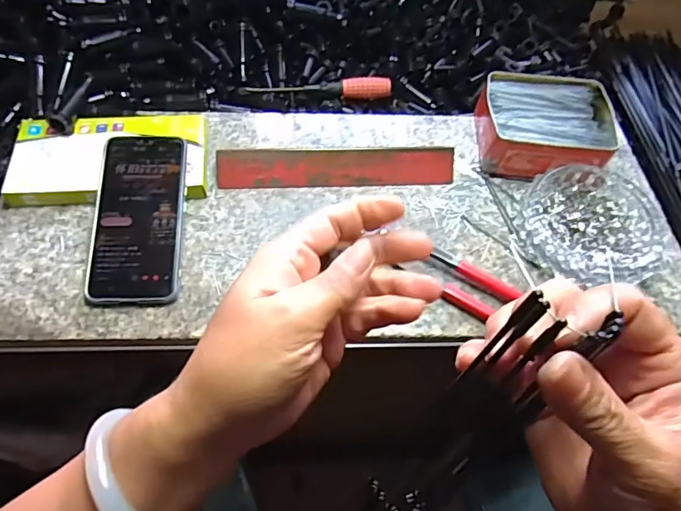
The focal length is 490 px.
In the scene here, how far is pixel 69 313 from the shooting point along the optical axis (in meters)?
0.390

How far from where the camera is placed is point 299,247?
0.751ft

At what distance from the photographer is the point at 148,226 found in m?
0.415

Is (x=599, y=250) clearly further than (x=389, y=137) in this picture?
No

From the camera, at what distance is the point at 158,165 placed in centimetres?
43.9

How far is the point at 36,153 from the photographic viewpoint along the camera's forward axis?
456 mm

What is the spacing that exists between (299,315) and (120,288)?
0.257 metres

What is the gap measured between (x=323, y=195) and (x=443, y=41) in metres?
0.262

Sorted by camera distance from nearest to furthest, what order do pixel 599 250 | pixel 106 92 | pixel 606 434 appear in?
pixel 606 434
pixel 599 250
pixel 106 92

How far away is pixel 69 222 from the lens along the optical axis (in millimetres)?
437

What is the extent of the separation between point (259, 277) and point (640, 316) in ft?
0.497

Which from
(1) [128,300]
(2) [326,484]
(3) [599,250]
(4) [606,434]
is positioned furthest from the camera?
(2) [326,484]

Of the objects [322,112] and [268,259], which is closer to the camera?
[268,259]

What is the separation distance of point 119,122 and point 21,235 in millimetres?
143

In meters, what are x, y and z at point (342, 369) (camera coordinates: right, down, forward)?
(0.002, 0.225, 0.963)

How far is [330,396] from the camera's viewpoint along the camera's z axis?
966mm

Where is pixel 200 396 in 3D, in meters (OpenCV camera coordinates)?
(-0.057, 0.057, 0.196)

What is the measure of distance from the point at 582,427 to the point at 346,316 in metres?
0.110

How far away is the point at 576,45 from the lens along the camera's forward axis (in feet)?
2.067

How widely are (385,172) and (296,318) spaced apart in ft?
1.035

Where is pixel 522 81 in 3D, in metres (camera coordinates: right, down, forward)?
(0.189, -0.181, 0.518)

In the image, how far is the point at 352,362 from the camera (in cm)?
94.8

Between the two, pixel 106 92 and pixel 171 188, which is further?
pixel 106 92
